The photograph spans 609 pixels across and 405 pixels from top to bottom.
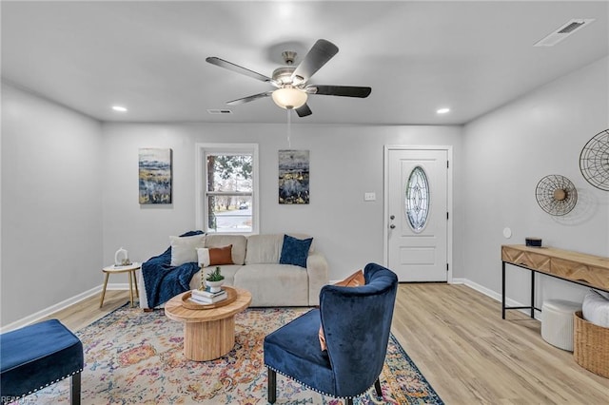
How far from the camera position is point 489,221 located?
3.80 m

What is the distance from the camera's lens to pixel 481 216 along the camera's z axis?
395 cm

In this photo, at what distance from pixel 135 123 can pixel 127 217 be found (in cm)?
145

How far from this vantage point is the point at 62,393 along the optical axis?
1908mm

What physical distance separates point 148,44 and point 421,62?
2239 mm

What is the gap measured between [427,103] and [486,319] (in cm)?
262

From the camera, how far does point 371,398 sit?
185 cm

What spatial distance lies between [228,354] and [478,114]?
432 cm

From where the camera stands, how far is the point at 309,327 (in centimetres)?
184

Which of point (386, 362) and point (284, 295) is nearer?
point (386, 362)

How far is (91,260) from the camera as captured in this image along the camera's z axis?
3.94 meters

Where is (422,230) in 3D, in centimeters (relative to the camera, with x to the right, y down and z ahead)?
(188, 45, 438)

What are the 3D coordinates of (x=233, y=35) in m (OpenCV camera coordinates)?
(-0.52, -1.22, 2.00)

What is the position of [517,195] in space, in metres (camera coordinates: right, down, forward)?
(2.59, -0.09, 3.33)

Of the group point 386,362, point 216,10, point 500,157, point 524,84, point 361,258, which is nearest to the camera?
point 216,10

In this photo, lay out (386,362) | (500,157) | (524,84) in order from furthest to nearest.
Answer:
1. (500,157)
2. (524,84)
3. (386,362)

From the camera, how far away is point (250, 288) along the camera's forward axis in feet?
11.0

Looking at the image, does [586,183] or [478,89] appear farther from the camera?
[478,89]

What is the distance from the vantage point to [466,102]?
11.1ft

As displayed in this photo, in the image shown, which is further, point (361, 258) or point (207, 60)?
point (361, 258)

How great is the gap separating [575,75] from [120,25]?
12.9 feet

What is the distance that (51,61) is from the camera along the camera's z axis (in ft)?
7.76

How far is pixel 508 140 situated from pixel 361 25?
273cm
